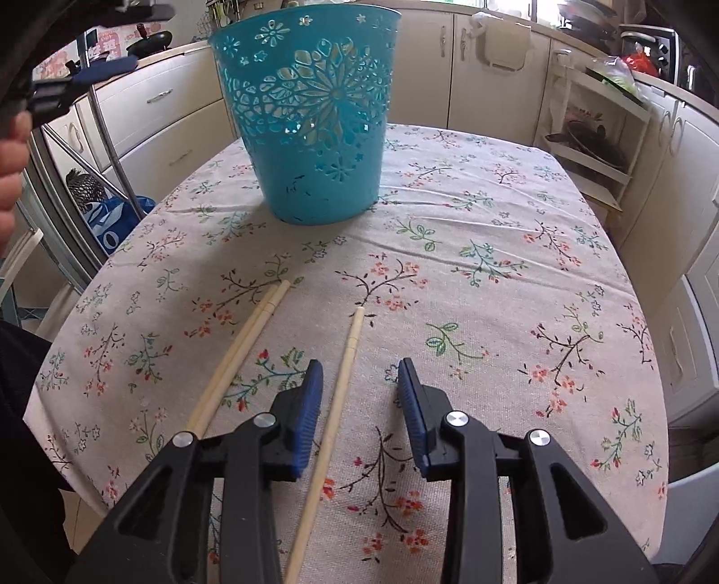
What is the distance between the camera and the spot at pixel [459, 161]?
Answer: 27.5 cm
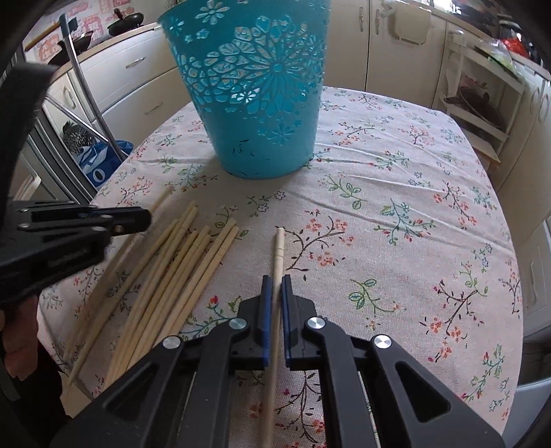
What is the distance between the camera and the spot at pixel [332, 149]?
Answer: 20.6 cm
